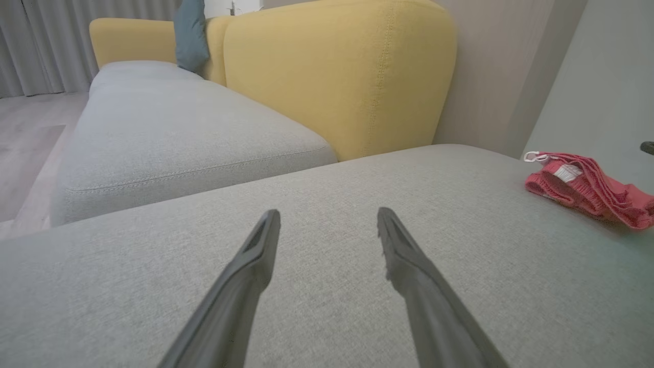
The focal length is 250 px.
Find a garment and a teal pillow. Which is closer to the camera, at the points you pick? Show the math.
Garment: at (587, 189), depth ~ 30.4 cm
Teal pillow: at (190, 32), depth ~ 141.8 cm
Comparison: 30.4 < 141.8
Closer: garment
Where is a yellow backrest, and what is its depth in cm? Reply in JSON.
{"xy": [332, 76], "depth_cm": 64.5}
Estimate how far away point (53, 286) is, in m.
0.172
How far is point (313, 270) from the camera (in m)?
0.201
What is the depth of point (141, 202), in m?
0.401
